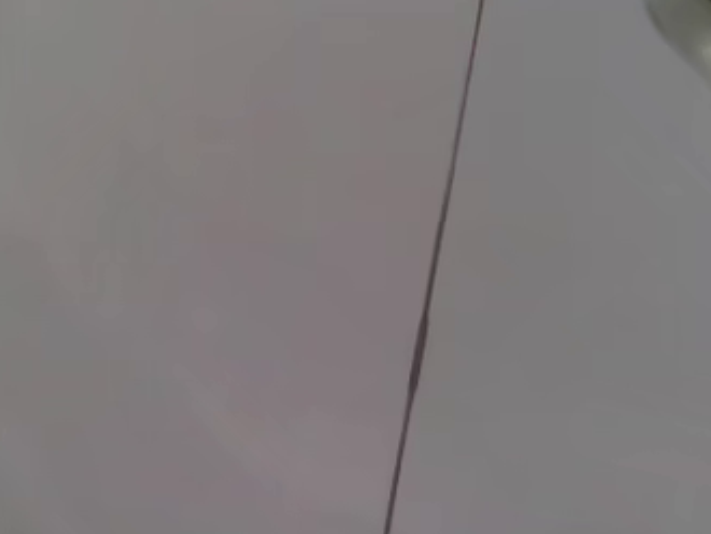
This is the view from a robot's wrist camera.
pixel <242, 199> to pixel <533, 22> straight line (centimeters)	20.6
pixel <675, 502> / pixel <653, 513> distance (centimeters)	1.5
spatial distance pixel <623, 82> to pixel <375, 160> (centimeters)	15.8
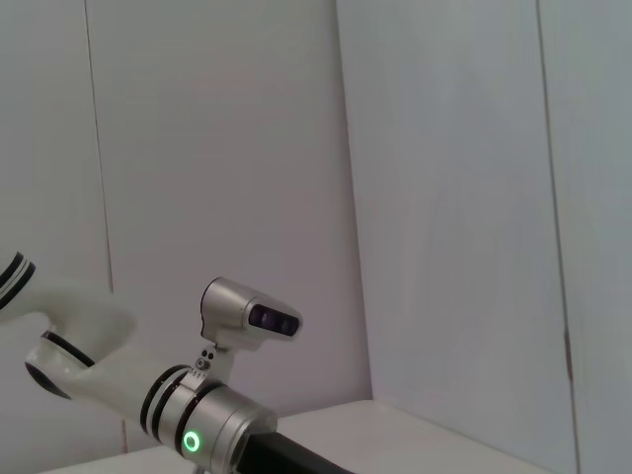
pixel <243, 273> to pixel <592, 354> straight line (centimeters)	46.8
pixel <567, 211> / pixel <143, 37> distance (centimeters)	55.9
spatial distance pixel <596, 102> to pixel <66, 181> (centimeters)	60.0
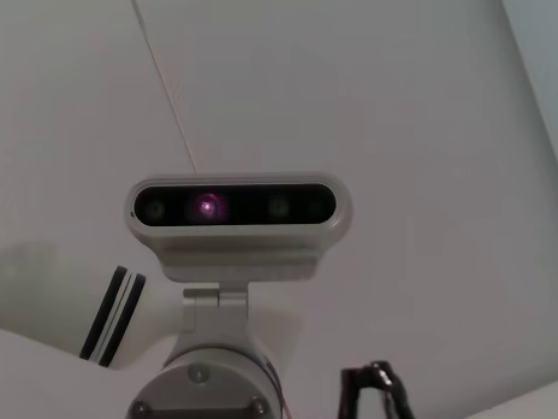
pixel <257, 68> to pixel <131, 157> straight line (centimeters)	15.5
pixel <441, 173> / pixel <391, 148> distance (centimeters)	5.9
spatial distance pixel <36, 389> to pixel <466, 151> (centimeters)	50.6
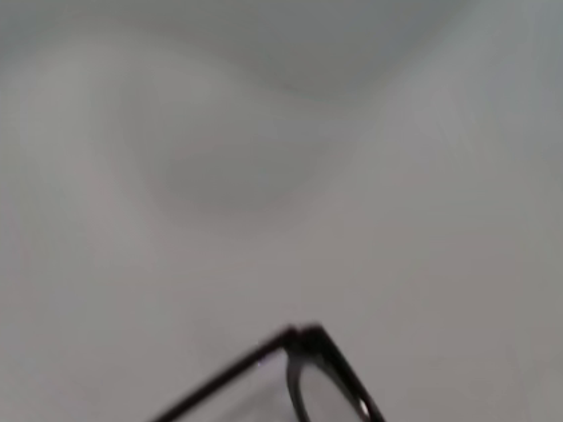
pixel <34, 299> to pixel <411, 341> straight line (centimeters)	10.9
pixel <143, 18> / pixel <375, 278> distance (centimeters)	11.0
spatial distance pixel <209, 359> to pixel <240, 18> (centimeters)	11.3
